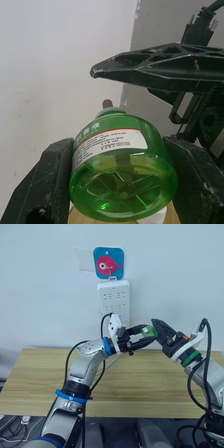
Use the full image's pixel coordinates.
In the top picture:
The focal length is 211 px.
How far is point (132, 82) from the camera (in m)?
0.086
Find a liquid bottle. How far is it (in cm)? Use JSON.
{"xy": [120, 169], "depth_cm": 7.0}
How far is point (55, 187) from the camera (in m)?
0.063
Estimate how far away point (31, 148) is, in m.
0.323
